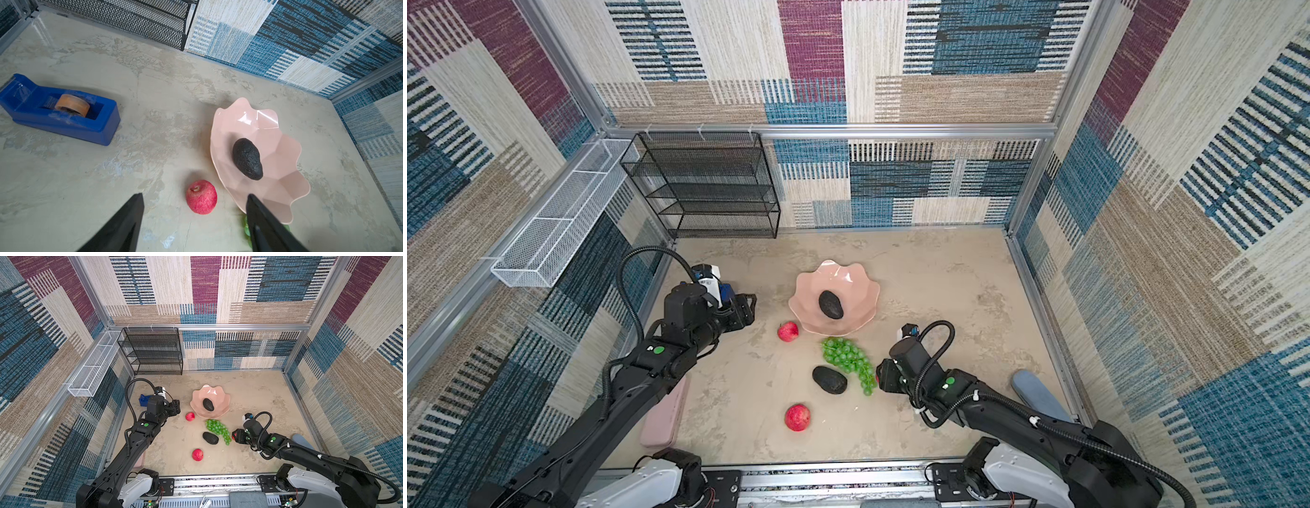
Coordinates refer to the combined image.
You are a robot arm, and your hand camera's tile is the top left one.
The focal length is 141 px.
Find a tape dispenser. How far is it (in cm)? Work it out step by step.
Pixel: (59, 122)
Opposite edges: (52, 132), (64, 89)
Span in pixels = √((64 − 52)² + (132 − 89)²) = 45 px
Physical span ≈ 7.3 cm
Distance from the camera = focal length × physical span / span in pixels = 141 × 7.3 / 45 = 22.9 cm
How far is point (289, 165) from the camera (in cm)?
34.3
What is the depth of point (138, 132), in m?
0.302
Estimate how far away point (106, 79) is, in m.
0.331
